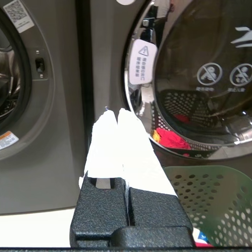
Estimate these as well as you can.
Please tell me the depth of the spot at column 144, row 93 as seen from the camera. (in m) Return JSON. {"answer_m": 0.537}
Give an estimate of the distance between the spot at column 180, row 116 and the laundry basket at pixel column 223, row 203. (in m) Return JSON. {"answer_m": 0.317}
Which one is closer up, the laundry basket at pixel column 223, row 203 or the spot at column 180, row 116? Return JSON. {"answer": "spot at column 180, row 116"}
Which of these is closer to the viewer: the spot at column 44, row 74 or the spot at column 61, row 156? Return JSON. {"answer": "spot at column 44, row 74"}
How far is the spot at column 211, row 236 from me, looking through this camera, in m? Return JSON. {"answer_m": 0.756}
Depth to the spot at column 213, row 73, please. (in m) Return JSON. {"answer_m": 0.535}
